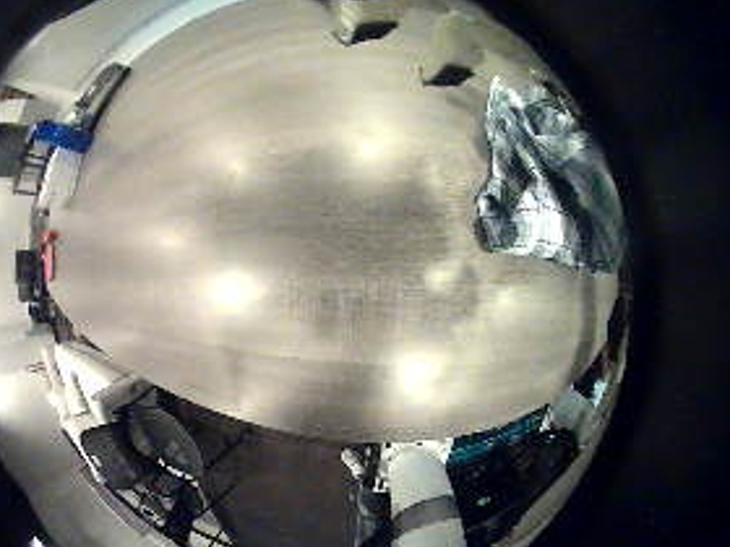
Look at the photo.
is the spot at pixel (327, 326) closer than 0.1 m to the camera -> no
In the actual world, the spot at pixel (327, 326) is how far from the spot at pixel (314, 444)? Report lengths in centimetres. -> 122.8 cm
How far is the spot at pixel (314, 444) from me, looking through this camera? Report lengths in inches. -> 35.5 in
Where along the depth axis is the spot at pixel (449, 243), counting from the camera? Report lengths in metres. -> 0.197 m
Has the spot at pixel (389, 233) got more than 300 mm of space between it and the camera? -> no
